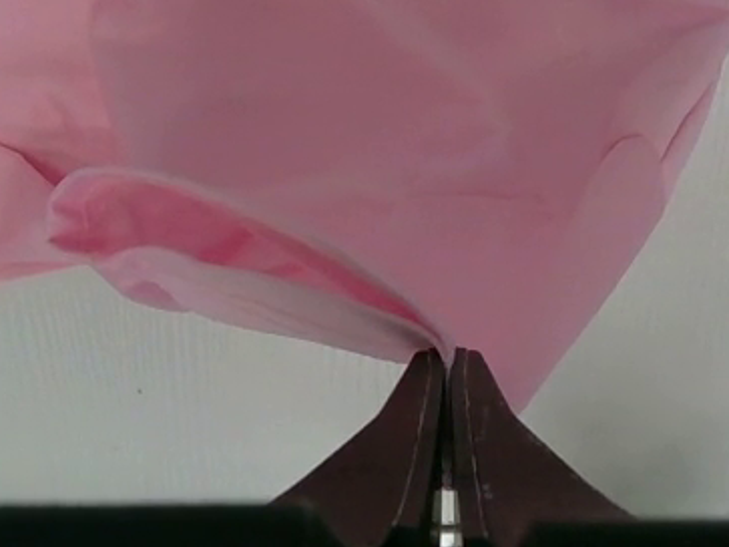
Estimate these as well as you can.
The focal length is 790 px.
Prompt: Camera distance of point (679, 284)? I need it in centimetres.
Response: 34.8

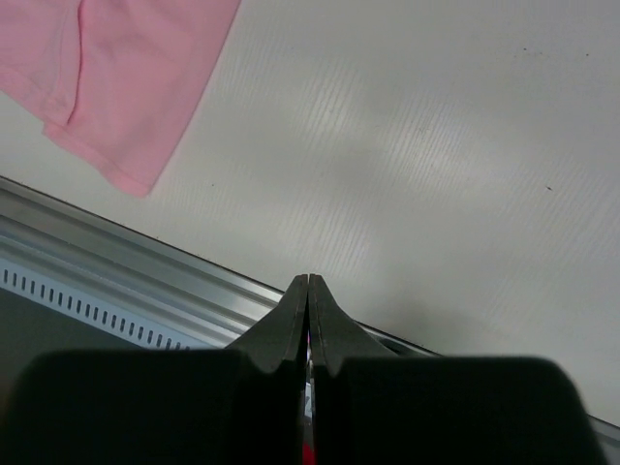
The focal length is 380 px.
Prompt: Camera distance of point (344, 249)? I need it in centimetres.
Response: 35.2

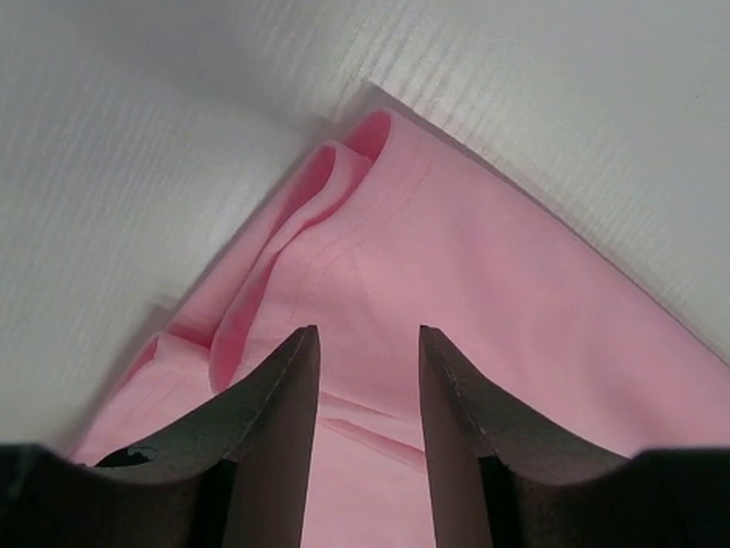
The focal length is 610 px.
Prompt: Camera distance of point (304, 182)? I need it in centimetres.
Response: 19.1

